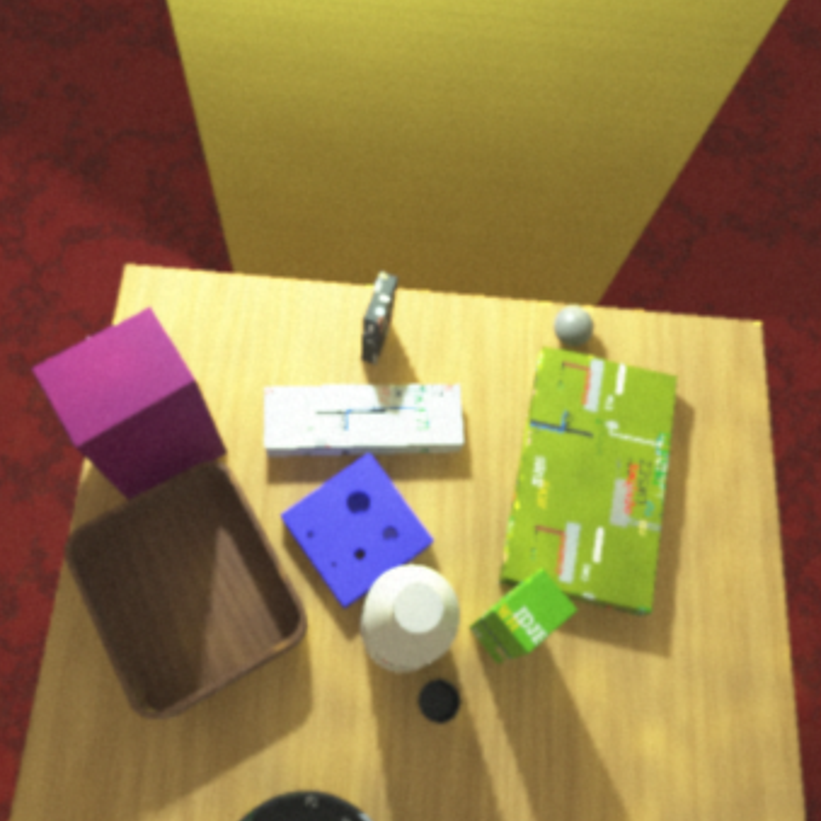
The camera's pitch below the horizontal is 71 degrees.
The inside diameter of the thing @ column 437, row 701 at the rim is 27 mm.
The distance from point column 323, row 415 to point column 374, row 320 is 91 mm.
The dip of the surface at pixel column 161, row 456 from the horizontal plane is 90 degrees.
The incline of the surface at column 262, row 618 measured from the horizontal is 0 degrees.
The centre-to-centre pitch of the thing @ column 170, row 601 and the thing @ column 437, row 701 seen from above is 202 mm.
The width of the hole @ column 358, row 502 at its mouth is 19 mm.
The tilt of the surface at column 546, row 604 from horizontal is 0 degrees.
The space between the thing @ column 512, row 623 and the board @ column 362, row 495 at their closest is 66 mm.
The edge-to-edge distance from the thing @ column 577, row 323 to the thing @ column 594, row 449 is 10 mm.
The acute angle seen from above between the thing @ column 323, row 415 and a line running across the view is 3 degrees.
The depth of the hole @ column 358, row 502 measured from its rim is 13 mm.
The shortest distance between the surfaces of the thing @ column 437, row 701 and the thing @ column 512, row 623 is 38 mm.
